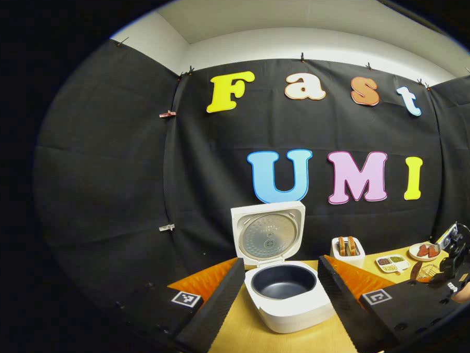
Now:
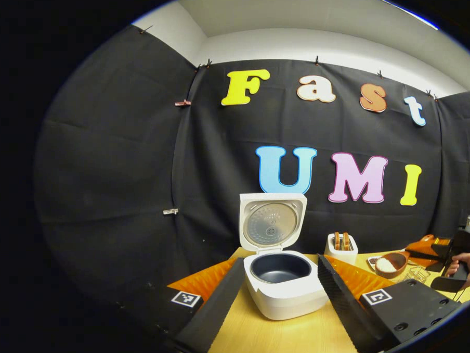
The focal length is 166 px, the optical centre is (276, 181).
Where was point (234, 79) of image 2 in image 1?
[218, 84]
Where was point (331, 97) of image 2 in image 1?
[321, 93]
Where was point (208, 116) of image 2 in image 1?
[194, 126]
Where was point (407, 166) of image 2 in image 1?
[408, 159]
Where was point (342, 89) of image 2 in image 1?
[332, 84]
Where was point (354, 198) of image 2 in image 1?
[356, 197]
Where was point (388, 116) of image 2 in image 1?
[382, 108]
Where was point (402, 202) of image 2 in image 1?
[406, 196]
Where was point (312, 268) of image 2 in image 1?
[316, 276]
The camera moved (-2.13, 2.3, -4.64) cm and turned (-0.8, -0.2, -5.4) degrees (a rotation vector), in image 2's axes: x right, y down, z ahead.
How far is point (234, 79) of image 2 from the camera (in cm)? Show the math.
In image 1: (218, 84)
Lens distortion: too large to triangulate
Depth ≈ 86.9 cm
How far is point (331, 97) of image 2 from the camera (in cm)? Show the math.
In image 1: (321, 93)
Lens distortion: too large to triangulate
Depth ≈ 84.7 cm
